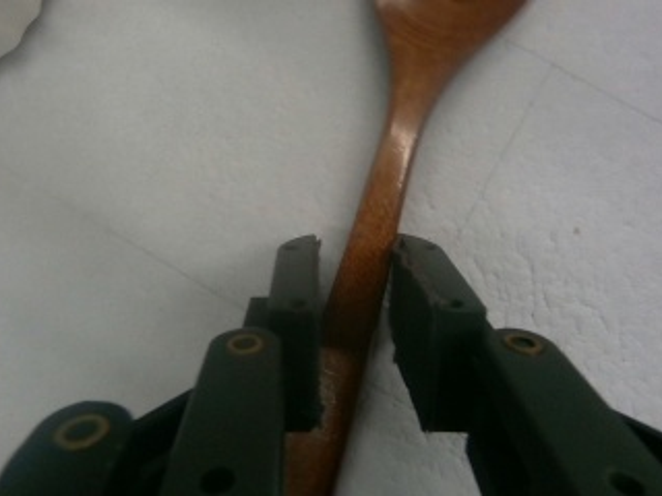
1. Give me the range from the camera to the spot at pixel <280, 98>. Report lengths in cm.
11.4cm
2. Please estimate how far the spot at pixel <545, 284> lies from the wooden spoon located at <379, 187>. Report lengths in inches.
1.9in
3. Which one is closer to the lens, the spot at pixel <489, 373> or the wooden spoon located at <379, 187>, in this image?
The spot at pixel <489, 373>
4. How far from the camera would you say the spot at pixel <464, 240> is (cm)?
11.4cm
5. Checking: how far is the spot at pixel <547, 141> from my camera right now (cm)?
11.5cm
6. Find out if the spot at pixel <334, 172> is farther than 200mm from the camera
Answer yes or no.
No
